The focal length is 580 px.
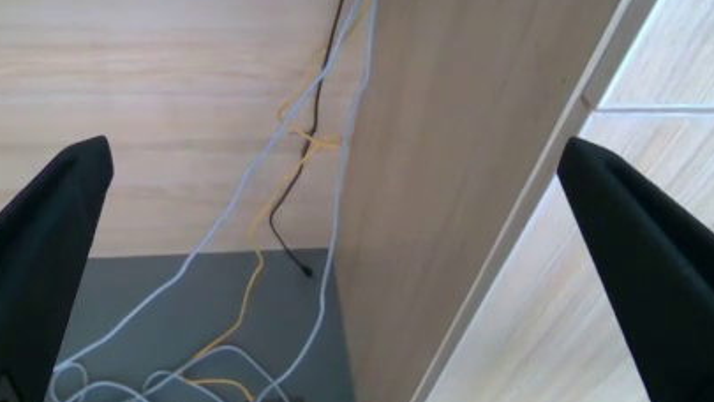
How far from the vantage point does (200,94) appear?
876 mm

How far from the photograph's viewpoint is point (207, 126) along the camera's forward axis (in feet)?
3.03

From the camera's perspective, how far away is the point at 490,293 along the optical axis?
0.51 metres

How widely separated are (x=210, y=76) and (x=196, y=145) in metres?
0.15

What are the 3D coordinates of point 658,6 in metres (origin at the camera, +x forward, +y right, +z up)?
(0.338, 0.167, 0.109)

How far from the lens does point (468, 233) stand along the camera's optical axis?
539 millimetres

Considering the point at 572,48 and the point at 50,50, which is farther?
the point at 50,50

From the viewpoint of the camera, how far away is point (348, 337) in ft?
3.54

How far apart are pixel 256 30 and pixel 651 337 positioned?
777 millimetres

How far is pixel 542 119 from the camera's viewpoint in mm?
415

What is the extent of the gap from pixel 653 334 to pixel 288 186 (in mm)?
975

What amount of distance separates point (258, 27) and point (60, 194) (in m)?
0.75

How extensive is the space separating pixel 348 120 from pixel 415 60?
30.3 cm

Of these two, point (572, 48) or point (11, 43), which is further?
point (11, 43)

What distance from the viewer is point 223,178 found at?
1022 millimetres

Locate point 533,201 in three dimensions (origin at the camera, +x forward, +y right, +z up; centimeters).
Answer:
(43.5, 12.5, -0.1)

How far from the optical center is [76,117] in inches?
34.25

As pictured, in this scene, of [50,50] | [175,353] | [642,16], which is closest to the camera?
[642,16]

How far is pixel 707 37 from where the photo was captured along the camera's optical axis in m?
0.37

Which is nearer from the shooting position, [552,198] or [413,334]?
[552,198]

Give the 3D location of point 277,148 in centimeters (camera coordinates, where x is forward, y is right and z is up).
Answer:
(98.8, -14.1, 8.7)

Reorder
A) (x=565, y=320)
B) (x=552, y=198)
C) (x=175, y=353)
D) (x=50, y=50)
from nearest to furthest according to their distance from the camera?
1. (x=552, y=198)
2. (x=565, y=320)
3. (x=50, y=50)
4. (x=175, y=353)

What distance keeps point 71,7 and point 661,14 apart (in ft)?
2.29
